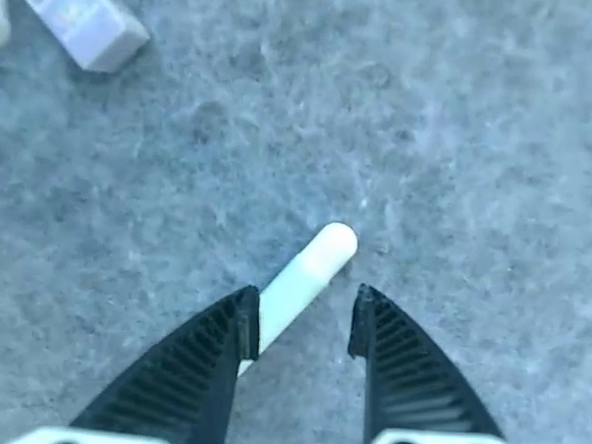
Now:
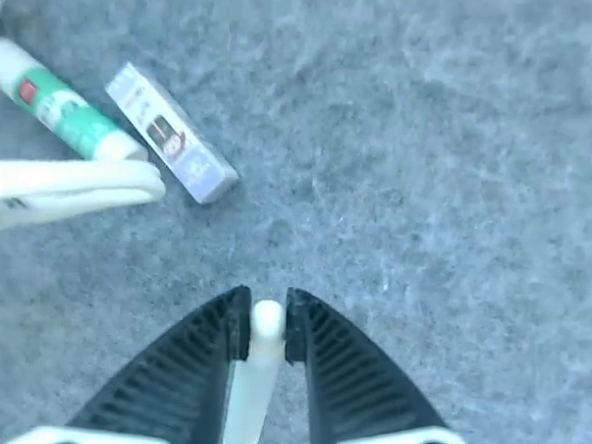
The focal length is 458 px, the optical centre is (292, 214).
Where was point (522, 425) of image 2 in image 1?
[512, 378]
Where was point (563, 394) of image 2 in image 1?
[568, 343]
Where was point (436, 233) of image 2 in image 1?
[432, 131]
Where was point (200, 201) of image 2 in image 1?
[86, 66]
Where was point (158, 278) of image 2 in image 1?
[31, 184]
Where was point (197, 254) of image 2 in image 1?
[88, 150]
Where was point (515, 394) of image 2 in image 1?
[508, 342]
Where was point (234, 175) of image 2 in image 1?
[142, 31]
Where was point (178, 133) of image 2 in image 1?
out of view
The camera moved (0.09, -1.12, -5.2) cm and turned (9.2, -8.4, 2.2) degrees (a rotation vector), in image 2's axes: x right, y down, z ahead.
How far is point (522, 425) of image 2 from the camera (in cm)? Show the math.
In image 1: (512, 378)
Lens distortion: small
Corrected for the turn = (512, 378) rotated by (-9.2, 8.4, -2.2) degrees = (633, 476)
Shift in x = 633 - 522 = 111 px
Pixels from centre = 633 - 292 = 341 px
Depth = (focal length · move right - pixels from centre · move ahead) / shift = (458 · 0.09 - 341 · (-5.2)) / 111 = (41.22 - (-1773.2)) / 111 = 1814.42 / 111 = 16.3 cm
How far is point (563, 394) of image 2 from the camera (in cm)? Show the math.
In image 1: (568, 343)
Lens distortion: small
Corrected for the turn = (568, 343) rotated by (-9.2, 8.4, -2.2) degrees = (699, 433)
Shift in x = 699 - 563 = 136 px
Pixels from centre = 699 - 292 = 407 px
Depth = (focal length · move right - pixels from centre · move ahead) / shift = (458 · 0.09 - 407 · (-5.2)) / 136 = (41.22 - (-2116.4)) / 136 = 2157.62 / 136 = 15.9 cm
